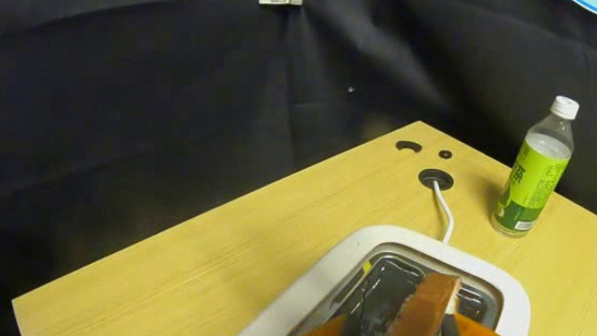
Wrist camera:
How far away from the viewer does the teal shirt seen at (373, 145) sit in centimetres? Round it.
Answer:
I can't spot any teal shirt.
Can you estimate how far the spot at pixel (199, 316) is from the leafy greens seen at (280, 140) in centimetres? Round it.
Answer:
I can't see the leafy greens here.
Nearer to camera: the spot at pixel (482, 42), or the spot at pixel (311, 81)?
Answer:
the spot at pixel (482, 42)
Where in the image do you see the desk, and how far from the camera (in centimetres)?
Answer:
(159, 295), 34 centimeters
